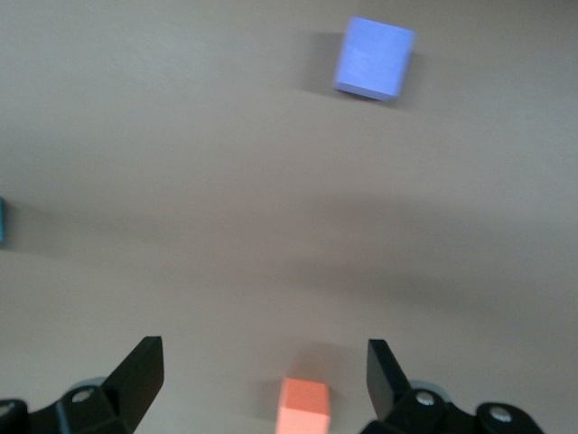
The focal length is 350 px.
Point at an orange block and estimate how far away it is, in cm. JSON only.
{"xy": [304, 410], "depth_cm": 44.7}
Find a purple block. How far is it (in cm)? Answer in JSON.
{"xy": [375, 59], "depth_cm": 33.6}
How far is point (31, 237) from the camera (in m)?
0.458
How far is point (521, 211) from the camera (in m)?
0.423
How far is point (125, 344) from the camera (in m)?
0.495
